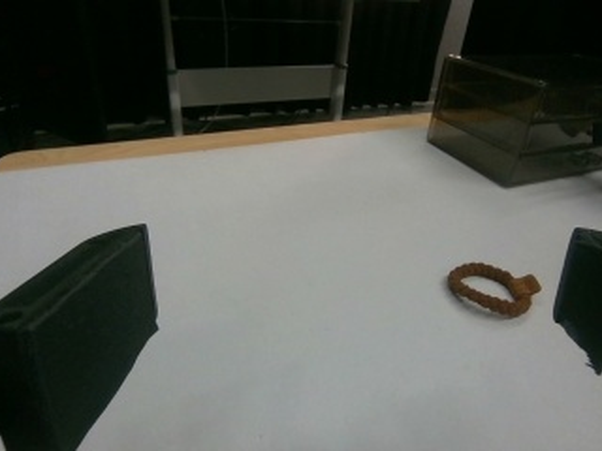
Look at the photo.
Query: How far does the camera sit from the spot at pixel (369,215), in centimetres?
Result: 35.0 cm
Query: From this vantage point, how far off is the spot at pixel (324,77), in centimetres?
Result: 195.5 cm
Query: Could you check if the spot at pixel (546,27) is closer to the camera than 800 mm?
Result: Nope
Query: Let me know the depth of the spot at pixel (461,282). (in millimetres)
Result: 264 mm
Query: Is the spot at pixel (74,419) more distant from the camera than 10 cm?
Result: Nope
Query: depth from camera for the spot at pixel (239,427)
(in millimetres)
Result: 187 mm
